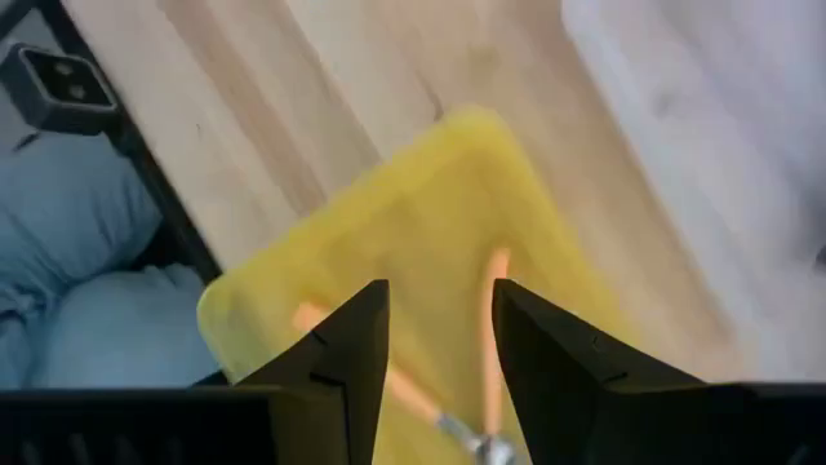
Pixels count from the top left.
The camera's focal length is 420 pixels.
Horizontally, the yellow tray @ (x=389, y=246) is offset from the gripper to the left.
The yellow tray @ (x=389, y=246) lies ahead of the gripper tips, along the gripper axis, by 143 mm.
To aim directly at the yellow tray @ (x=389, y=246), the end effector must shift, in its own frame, down.
